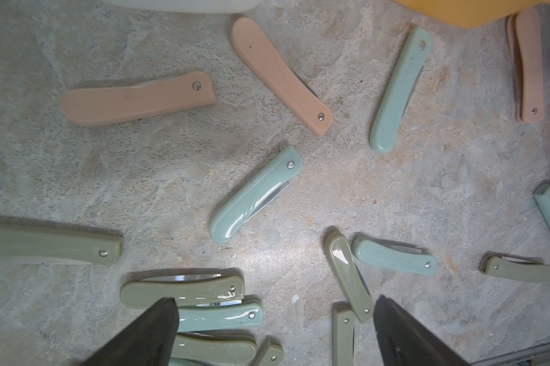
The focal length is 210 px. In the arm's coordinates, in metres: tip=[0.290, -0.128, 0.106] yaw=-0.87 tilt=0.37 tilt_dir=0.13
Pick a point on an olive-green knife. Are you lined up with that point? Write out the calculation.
Olive-green knife: pixel (104, 247)
Going straight down, the gripper lands at: (255, 227)
Gap right in the picture ~ -0.113 m
Gap up in the picture ~ -0.004 m
Picture right, in the arm's axes = (cos(yaw), sin(yaw)) = (cos(-0.87), sin(-0.87)) = (0.645, -0.764)
Picture up, in the arm's axes = (-sin(yaw), cos(yaw)) = (0.764, 0.645)
Move = gap right * picture right + gap up * picture up = -0.113 * (0.645, -0.764) + (-0.004) * (0.764, 0.645) = (-0.076, 0.084) m
Target = tip + move = (0.290, -0.128) + (-0.076, 0.084) = (0.214, -0.044) m
Distance to move = sqrt((-0.076)**2 + 0.084**2) = 0.113 m
Lined up (within 0.02 m)? 0.113 >= 0.02, so no
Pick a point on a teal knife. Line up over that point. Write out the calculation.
Teal knife: pixel (267, 184)
Going straight down, the gripper lands at: (255, 227)
Gap right in the picture ~ 0.009 m
Gap up in the picture ~ 0.037 m
Picture right, in the arm's axes = (cos(yaw), sin(yaw)) = (cos(-0.87), sin(-0.87)) = (0.645, -0.764)
Picture up, in the arm's axes = (-sin(yaw), cos(yaw)) = (0.764, 0.645)
Move = gap right * picture right + gap up * picture up = 0.009 * (0.645, -0.764) + 0.037 * (0.764, 0.645) = (0.034, 0.017) m
Target = tip + move = (0.290, -0.128) + (0.034, 0.017) = (0.324, -0.111) m
Distance to move = sqrt(0.034**2 + 0.017**2) = 0.038 m
Already lined up (within 0.02 m)? 0.038 >= 0.02, so no
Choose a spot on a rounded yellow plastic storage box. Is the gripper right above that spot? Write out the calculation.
Rounded yellow plastic storage box: pixel (466, 6)
Going straight down, the gripper lands at: (255, 227)
Gap right in the picture ~ 0.150 m
Gap up in the picture ~ 0.159 m
Picture right, in the arm's axes = (cos(yaw), sin(yaw)) = (cos(-0.87), sin(-0.87)) = (0.645, -0.764)
Picture up, in the arm's axes = (-sin(yaw), cos(yaw)) = (0.764, 0.645)
Move = gap right * picture right + gap up * picture up = 0.150 * (0.645, -0.764) + 0.159 * (0.764, 0.645) = (0.218, -0.012) m
Target = tip + move = (0.290, -0.128) + (0.218, -0.012) = (0.508, -0.140) m
Distance to move = sqrt(0.218**2 + (-0.012)**2) = 0.218 m
Lined up (within 0.02 m)? 0.218 >= 0.02, so no
